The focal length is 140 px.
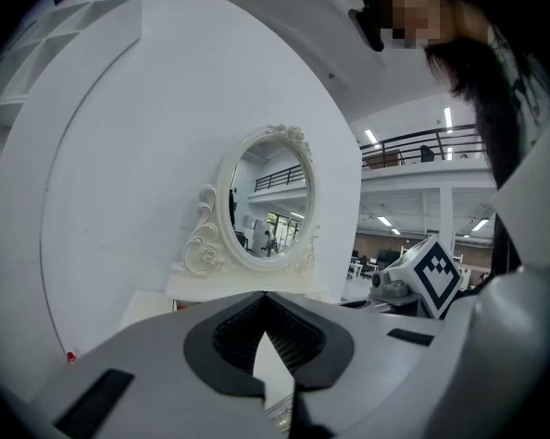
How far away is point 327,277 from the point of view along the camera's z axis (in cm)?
87.4

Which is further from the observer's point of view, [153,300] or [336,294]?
[336,294]

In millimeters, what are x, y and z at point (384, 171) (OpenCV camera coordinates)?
(2384, -1047, 2531)

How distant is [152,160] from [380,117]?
4.970 metres

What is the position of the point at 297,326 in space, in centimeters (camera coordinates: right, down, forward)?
(1.3, 5.7, 6.3)

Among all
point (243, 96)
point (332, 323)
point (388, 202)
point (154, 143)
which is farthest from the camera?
point (388, 202)

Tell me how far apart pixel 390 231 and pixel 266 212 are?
18.697 feet

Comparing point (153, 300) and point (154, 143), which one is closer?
point (153, 300)

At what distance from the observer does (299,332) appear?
0.200ft

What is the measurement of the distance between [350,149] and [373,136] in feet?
13.157

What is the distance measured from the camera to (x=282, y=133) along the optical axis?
1.931 ft

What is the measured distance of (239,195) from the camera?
0.539 metres

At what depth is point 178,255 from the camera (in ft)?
1.419

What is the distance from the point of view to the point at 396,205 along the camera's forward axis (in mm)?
3384

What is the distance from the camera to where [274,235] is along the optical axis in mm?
660

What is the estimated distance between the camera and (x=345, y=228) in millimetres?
1005

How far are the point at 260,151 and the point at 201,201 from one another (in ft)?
1.094

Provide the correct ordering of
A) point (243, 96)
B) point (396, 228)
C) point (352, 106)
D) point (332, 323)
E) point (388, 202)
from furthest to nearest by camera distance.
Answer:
1. point (396, 228)
2. point (388, 202)
3. point (352, 106)
4. point (243, 96)
5. point (332, 323)

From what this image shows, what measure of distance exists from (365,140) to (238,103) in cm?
497.2

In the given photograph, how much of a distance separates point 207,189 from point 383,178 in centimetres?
346.2

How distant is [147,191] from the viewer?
1.219 feet

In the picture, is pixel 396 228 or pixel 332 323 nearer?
pixel 332 323

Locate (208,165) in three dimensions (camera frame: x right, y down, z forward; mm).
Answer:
(-253, -209, 485)
